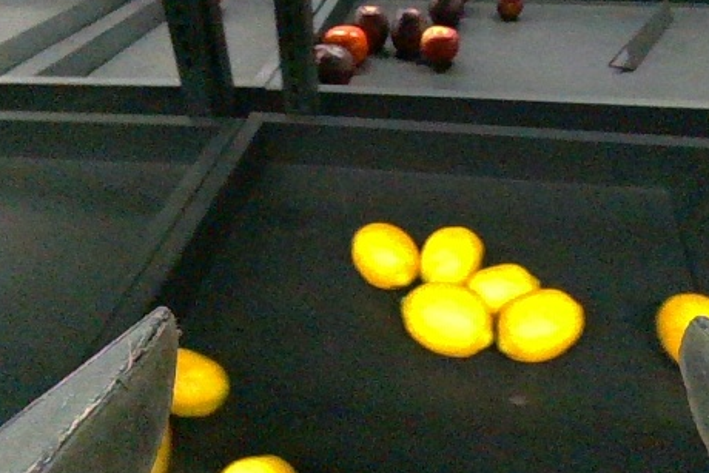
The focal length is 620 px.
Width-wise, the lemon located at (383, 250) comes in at 7.5 centimeters.
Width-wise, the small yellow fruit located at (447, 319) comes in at 8.6 centimeters.
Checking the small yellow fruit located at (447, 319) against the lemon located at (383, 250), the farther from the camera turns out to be the lemon.
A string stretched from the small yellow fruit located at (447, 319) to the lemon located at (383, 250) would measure 12.3 centimeters.
